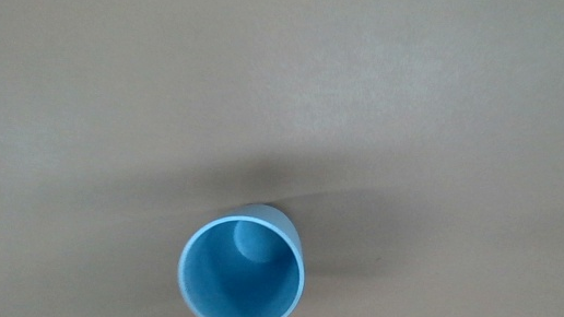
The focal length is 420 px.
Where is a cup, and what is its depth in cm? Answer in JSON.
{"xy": [241, 265], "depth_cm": 35.6}
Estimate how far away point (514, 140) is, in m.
0.346
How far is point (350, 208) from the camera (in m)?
0.357
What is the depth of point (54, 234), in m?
0.359
